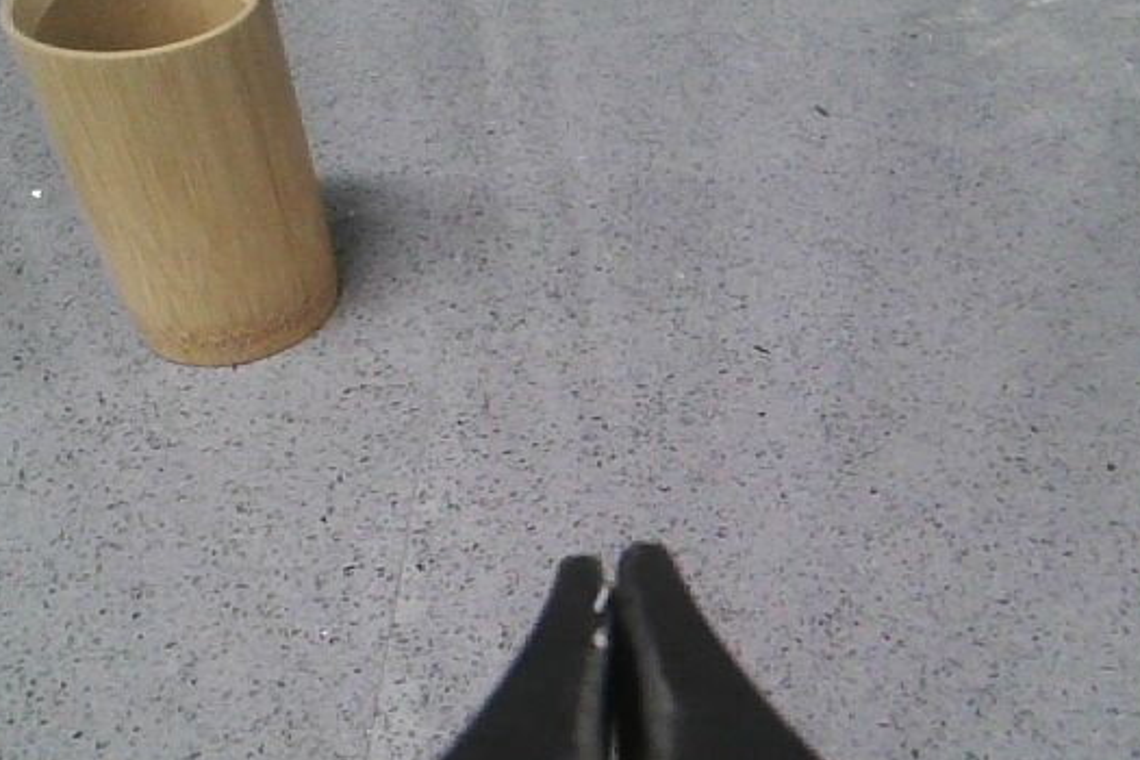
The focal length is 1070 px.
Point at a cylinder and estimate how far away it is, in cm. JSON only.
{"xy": [196, 131], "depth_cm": 32.9}
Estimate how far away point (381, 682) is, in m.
0.308
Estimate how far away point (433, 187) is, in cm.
48.2
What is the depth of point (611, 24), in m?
0.591
